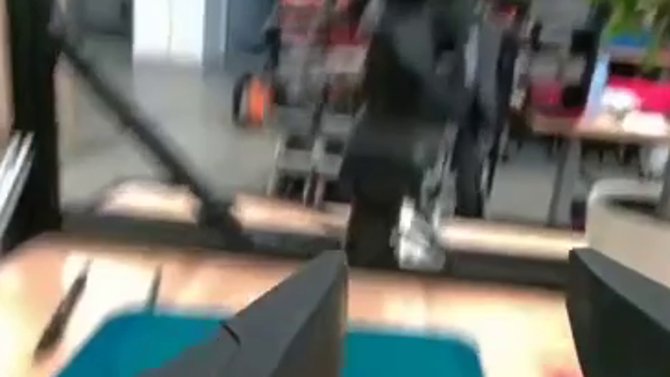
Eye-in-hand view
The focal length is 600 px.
Estimate how far from the lens the spot at pixel [540, 350] is. [inches] 20.6 in
Check the photo: how much farther is the spot at pixel [148, 74] than the spot at pixel [481, 258] in inches? 188.7 in
How far is the spot at pixel [523, 197] located from the spot at pixel [481, 258] in inches? 110.8 in
Is the spot at pixel [523, 197] more in the foreground than the spot at pixel [457, 359]? (yes/no) no
From where this photo was taken, how far away is the spot at pixel [282, 302] in inches? 3.3 in
